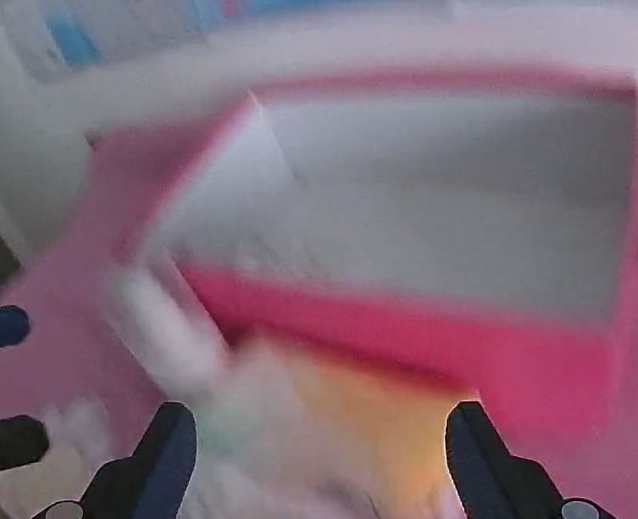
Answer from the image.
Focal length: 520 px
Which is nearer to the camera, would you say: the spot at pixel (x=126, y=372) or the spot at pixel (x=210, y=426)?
spot at pixel (x=210, y=426)
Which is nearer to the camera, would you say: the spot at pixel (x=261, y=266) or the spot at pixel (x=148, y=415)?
spot at pixel (x=148, y=415)
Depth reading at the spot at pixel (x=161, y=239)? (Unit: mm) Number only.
335
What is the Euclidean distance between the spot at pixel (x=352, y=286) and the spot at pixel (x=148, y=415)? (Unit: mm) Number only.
157
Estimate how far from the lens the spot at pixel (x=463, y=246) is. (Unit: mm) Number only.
326
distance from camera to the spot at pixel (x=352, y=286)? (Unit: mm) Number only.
324
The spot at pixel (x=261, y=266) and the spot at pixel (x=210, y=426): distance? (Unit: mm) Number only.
160
